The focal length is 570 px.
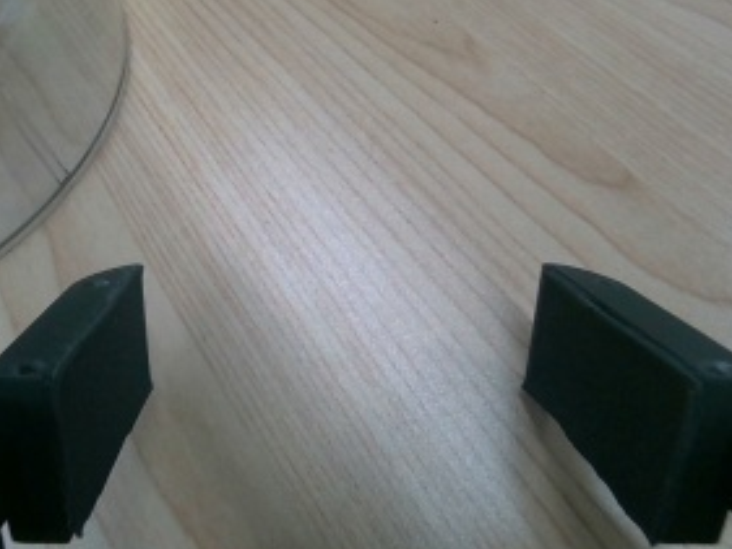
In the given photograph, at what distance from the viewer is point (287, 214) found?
124 millimetres

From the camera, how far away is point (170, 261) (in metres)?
0.119

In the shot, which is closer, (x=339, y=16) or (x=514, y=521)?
(x=514, y=521)

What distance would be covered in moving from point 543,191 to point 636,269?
0.024m

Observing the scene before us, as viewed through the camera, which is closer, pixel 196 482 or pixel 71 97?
pixel 196 482

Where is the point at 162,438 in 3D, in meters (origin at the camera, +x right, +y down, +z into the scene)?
(-0.039, 0.031, 0.104)

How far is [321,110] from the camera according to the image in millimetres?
136

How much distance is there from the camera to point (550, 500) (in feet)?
0.332

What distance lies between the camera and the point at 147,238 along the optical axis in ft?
0.399

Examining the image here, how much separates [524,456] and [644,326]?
4.2 centimetres

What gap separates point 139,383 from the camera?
9.0cm

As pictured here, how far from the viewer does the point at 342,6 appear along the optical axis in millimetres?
151

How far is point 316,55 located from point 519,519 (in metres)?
0.114

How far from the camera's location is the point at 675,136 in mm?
133

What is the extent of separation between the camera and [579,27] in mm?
147

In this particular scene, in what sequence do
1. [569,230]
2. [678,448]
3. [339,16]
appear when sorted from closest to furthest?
1. [678,448]
2. [569,230]
3. [339,16]

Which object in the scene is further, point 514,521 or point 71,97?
point 71,97

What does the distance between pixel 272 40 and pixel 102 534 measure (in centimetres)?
12.2

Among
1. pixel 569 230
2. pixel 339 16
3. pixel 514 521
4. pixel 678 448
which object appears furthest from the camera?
pixel 339 16

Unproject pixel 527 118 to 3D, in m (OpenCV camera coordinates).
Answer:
(0.036, -0.036, 0.135)

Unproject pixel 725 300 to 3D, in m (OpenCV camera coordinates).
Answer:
(0.067, 0.005, 0.117)

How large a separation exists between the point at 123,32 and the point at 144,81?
0.020 metres
